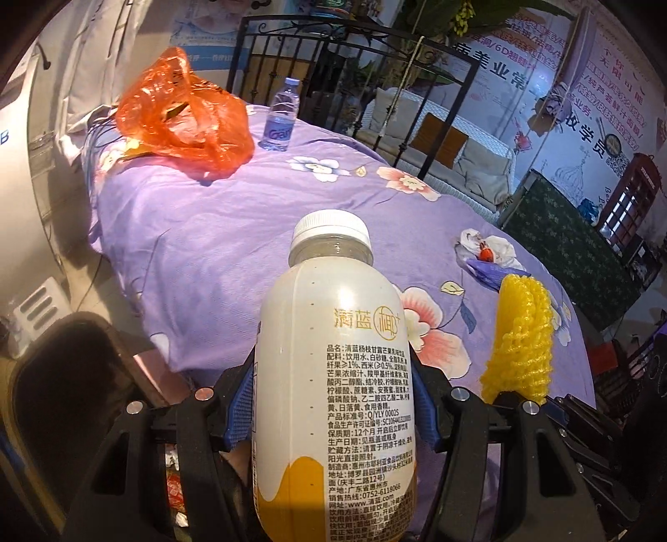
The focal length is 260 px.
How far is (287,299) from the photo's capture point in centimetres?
8.8

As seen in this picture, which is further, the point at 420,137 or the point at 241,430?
the point at 420,137

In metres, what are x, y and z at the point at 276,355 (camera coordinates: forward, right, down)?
(0.079, -0.019, 0.024)

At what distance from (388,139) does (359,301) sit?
5.949ft

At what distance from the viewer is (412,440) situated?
0.07 meters

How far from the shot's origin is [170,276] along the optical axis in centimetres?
24.5

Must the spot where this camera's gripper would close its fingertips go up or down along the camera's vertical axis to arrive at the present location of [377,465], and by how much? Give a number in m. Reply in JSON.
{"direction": "down", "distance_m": 0.020}

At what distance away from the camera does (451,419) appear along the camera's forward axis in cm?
6.6

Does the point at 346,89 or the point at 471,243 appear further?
the point at 346,89

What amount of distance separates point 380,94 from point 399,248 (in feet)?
5.59

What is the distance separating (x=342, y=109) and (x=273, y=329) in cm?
197.4

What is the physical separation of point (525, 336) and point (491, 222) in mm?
1499

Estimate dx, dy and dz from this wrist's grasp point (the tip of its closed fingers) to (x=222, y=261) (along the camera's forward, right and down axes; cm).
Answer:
(11.9, -11.7, -5.5)

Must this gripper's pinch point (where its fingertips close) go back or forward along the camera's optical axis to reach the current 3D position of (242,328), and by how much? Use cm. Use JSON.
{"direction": "forward", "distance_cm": 8.8}

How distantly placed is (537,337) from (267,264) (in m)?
0.24

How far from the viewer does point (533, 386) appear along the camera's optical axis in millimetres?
99

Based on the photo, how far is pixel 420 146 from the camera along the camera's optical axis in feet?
5.41

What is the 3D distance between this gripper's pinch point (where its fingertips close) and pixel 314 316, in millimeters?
55

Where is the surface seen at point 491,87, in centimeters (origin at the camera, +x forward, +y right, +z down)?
(158.6, 151.2, -186.1)

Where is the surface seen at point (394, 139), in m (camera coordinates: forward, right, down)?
(1.633, 0.439, -1.025)

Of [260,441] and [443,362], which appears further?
[443,362]

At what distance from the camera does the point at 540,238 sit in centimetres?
175.8

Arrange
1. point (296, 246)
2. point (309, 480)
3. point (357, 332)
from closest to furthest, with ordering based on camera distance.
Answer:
point (309, 480) < point (357, 332) < point (296, 246)

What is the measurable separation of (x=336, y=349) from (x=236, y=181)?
375mm

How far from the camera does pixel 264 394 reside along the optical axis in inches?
2.94

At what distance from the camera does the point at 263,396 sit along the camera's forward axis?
0.246 ft

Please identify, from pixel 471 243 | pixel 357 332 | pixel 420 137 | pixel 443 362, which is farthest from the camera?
pixel 420 137
